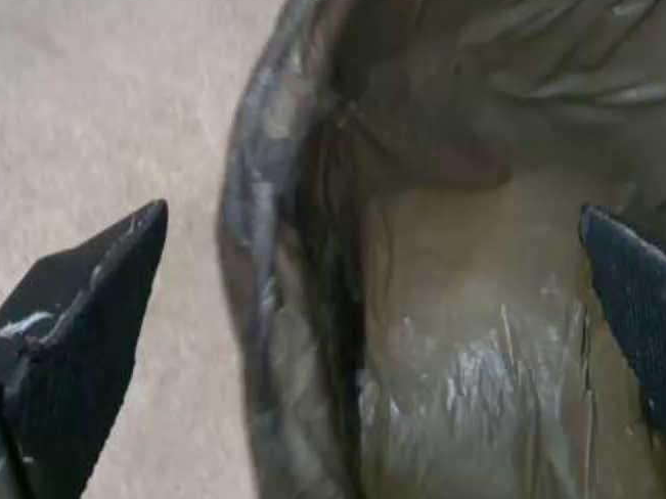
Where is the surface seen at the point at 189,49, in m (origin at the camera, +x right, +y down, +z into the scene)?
(-0.125, -0.131, 0.432)

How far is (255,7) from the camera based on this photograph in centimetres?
45.1

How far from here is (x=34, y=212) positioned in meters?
0.374

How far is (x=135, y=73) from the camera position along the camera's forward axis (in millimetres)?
420

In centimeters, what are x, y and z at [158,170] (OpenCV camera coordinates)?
(-13.8, -4.7, 39.2)

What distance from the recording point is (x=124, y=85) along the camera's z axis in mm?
416

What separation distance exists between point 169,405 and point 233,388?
43 millimetres

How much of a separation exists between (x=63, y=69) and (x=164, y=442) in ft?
0.847

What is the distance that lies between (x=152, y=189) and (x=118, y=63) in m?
0.103

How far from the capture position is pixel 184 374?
34.2 cm

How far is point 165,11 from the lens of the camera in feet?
1.456

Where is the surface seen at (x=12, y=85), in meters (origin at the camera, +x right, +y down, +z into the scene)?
(-0.270, -0.104, 0.410)

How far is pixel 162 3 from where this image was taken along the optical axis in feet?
1.467

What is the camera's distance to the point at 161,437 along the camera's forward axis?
32.8 centimetres

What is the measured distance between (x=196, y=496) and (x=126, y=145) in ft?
0.695

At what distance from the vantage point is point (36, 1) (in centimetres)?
43.9
